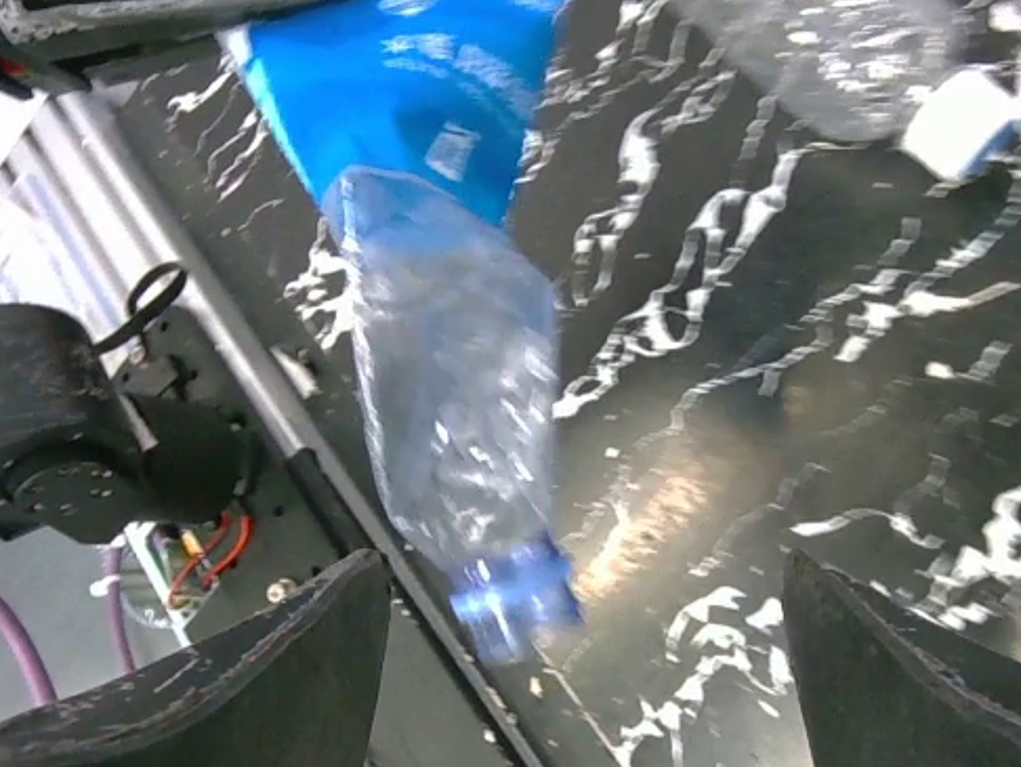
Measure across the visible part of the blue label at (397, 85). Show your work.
True span ≈ 6.6 cm
Edges: (239, 67), (535, 102)
Span in pixels = sqrt((535 - 239)^2 + (102 - 67)^2) = 298 px
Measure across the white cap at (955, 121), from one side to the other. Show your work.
True span ≈ 2.8 cm
Edges: (927, 95), (990, 153)
Span in pixels = sqrt((990 - 927)^2 + (153 - 95)^2) = 86 px
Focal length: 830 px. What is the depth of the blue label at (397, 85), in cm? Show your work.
Depth = focal length * true span / span in pixels = 830 * 6.6 / 298 = 18.4 cm
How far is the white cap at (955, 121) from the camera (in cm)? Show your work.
Depth = focal length * true span / span in pixels = 830 * 2.8 / 86 = 27.0 cm
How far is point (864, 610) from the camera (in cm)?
11.1
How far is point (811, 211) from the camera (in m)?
0.325
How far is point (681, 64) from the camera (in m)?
0.354
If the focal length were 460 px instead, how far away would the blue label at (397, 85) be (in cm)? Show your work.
Depth = focal length * true span / span in pixels = 460 * 6.6 / 298 = 10.2 cm
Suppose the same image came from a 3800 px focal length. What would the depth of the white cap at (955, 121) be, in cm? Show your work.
Depth = focal length * true span / span in pixels = 3800 * 2.8 / 86 = 123.7 cm
